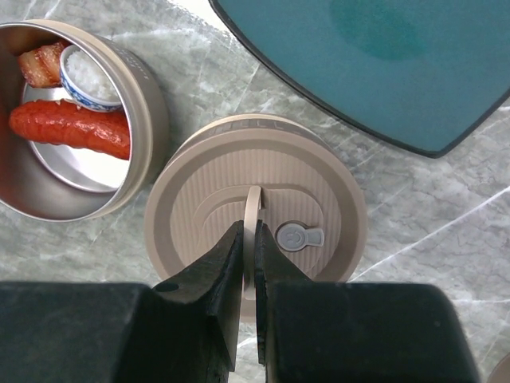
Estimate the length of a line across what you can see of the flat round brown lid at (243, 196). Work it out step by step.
Physical size: about 10.7 cm
Edges: (149, 195), (364, 199)
Size in pixels = sqrt((364 - 149)^2 + (199 - 195)^2) = 215 px
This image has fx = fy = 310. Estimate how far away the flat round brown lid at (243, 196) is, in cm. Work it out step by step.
Depth = focal length * physical size / size in pixels = 310 * 10.7 / 215 = 15.4 cm
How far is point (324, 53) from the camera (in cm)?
18.5
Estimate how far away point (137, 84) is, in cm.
17.5
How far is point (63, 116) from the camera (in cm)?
19.0
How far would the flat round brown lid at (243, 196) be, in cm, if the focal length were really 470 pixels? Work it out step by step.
Depth = focal length * physical size / size in pixels = 470 * 10.7 / 215 = 23.4 cm
